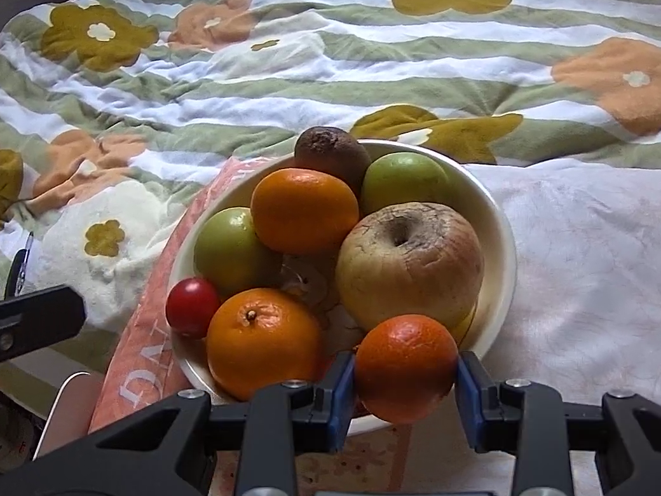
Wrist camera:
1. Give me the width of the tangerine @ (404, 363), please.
29 millimetres
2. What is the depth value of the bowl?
282 millimetres
